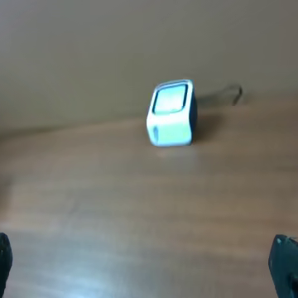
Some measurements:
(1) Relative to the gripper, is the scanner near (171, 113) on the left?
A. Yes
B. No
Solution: B.
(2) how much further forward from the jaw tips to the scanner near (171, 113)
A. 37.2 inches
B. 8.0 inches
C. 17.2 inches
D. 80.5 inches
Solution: C.
